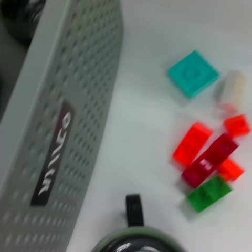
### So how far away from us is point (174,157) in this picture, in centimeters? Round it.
The camera is 26 centimeters from point (174,157).

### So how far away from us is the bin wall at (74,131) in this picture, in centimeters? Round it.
The camera is 19 centimeters from the bin wall at (74,131).

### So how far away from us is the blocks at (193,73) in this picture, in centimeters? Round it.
The camera is 29 centimeters from the blocks at (193,73).

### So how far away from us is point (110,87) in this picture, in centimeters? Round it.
The camera is 27 centimeters from point (110,87).

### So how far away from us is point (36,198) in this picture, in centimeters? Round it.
The camera is 16 centimeters from point (36,198).

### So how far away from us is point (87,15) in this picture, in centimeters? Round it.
The camera is 18 centimeters from point (87,15).

